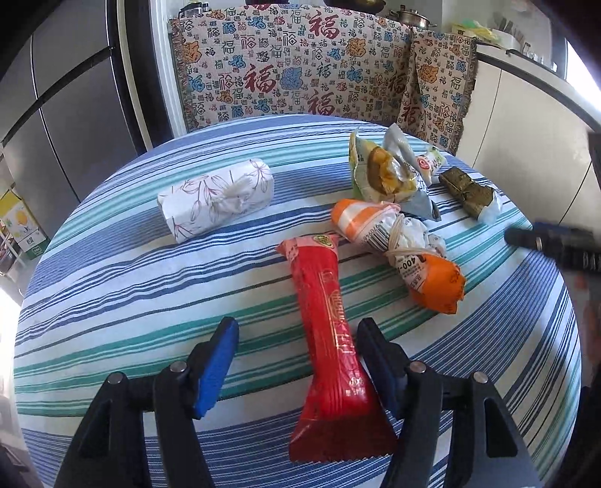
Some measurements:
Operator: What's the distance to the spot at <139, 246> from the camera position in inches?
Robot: 6.2 inches
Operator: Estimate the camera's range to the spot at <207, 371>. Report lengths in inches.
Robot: 2.8 inches
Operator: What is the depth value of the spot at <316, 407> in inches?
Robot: 3.0 inches
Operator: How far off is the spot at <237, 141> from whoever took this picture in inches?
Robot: 11.1 inches
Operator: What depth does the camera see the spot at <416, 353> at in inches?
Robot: 4.3 inches
